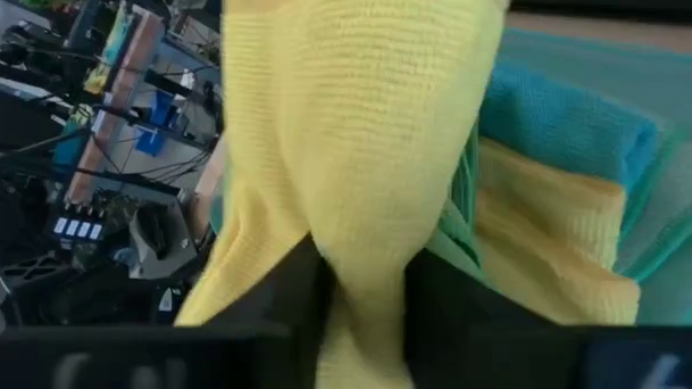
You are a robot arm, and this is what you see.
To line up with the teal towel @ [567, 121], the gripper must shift right.
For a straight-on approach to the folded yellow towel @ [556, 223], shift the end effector 66 mm to the right and 1 mm up.
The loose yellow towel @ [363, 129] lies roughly 44 mm from the fingertips.
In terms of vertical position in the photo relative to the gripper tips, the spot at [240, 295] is further down.
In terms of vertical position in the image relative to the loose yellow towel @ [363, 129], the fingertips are further down.
